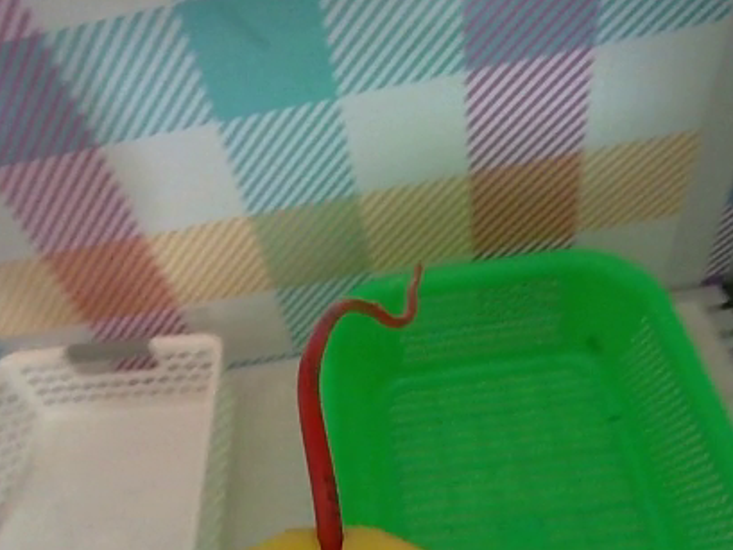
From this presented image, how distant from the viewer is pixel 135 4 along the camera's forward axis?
0.428 metres

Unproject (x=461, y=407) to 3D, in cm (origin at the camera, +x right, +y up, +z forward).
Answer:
(8.0, -11.2, 59.7)

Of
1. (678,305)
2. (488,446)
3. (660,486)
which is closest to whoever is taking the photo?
(660,486)

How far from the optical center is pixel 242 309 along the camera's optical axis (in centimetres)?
63.2

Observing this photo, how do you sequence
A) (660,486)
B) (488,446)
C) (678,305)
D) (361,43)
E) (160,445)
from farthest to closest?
(678,305)
(160,445)
(488,446)
(660,486)
(361,43)

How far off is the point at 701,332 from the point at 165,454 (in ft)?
1.601

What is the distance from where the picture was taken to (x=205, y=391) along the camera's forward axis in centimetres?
62.2

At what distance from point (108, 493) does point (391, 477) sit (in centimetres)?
24.3

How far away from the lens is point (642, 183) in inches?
23.03

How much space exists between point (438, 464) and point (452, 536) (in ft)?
0.196

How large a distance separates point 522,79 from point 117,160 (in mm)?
294

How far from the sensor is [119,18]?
1.419ft

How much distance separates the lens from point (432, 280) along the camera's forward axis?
22.62 inches

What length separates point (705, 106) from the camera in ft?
1.769

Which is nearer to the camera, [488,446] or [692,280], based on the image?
[488,446]

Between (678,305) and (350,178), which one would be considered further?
(678,305)

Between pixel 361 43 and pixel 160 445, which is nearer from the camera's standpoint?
pixel 361 43

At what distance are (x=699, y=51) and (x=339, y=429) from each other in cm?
36.2

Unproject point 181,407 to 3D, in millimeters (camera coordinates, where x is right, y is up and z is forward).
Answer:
(-169, -121, 629)

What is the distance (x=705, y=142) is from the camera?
1.847 ft

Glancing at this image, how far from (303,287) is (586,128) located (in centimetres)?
26.3

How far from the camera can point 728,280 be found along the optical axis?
673 millimetres

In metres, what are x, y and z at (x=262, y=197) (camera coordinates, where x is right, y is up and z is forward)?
(-0.081, 0.060, 0.546)
